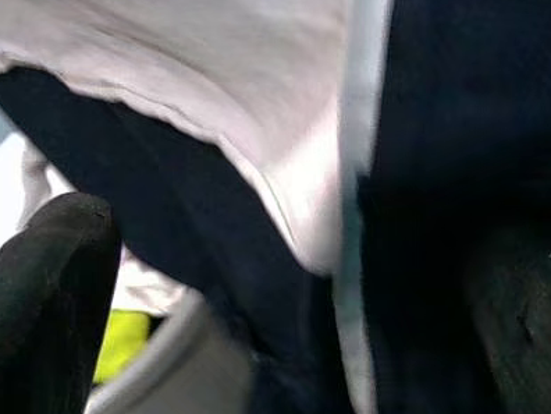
In this image, the depth of the surface at 66,361 is roughly seven centimetres.
In this image, the depth of the surface at 14,338 is roughly six centimetres.
In this image, the depth of the surface at 413,386 is roughly twelve centimetres.
In this image, the depth of the surface at 89,283 is roughly eight centimetres.
In this image, the depth of the surface at 361,353 is roughly eleven centimetres.
In this image, the depth of the surface at 164,167 is roughly sixteen centimetres.
The depth at the surface at 394,227 is nine centimetres.
